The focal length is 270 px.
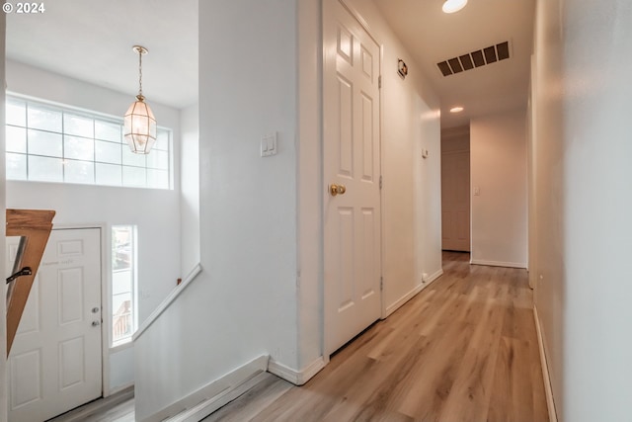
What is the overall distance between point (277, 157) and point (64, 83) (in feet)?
11.5

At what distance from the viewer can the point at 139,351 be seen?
7.20ft

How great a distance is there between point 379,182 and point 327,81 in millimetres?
851

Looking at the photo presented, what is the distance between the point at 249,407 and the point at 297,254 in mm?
667

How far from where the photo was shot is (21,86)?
285 cm

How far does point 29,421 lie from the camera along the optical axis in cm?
292

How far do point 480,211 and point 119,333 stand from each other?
5.59m

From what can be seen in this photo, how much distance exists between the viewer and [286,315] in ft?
4.34

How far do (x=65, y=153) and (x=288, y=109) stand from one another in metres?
3.47

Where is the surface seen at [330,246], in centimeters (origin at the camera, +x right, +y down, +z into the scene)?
(8, 20, 150)

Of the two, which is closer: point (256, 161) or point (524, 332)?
point (256, 161)

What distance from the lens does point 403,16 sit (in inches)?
84.7

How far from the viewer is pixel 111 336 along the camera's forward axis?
3.64 meters

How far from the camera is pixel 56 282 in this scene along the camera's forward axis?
3.16 m

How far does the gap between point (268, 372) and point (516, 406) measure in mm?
1107

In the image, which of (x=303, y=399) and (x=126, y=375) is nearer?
(x=303, y=399)

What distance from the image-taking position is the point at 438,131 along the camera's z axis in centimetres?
354

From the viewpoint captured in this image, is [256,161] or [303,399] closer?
[303,399]

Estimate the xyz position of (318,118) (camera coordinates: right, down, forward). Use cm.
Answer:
(1, -49, 143)

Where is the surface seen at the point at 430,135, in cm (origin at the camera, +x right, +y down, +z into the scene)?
(135, -89, 318)

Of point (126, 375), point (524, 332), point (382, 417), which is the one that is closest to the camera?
point (382, 417)

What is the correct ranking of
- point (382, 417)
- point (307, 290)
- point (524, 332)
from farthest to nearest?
1. point (524, 332)
2. point (307, 290)
3. point (382, 417)

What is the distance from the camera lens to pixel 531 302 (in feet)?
7.80
